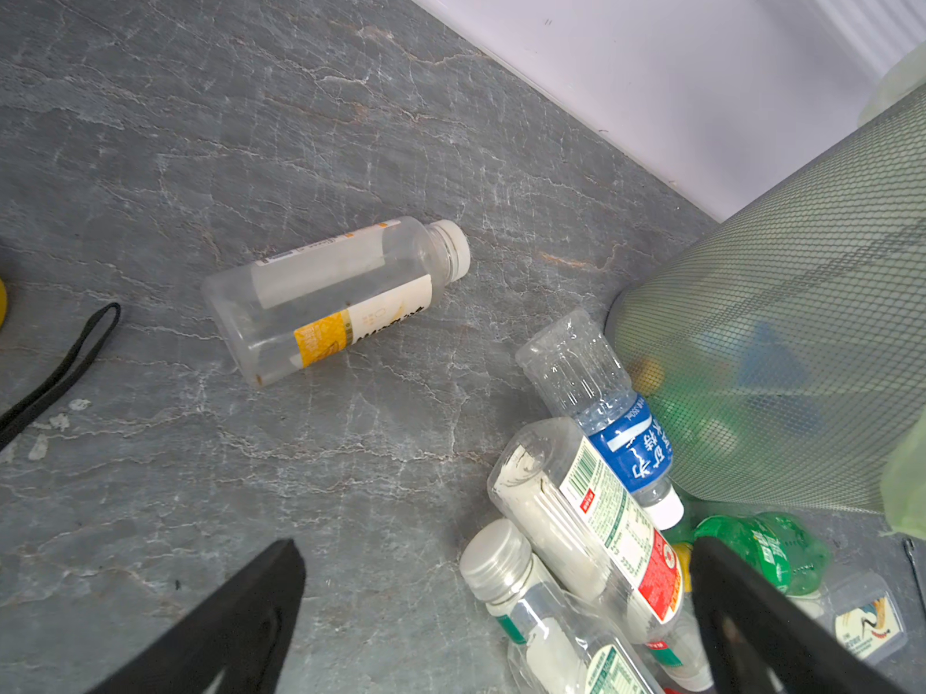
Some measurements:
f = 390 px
> Figure out the length of the bottle @ (297,305). I need it in cm. Tell me briefly.
I'd put the bottle @ (297,305) at 15.1 cm.
> The bottle @ (297,305) — depth, in cm? Tell me briefly.
Its depth is about 19.6 cm.
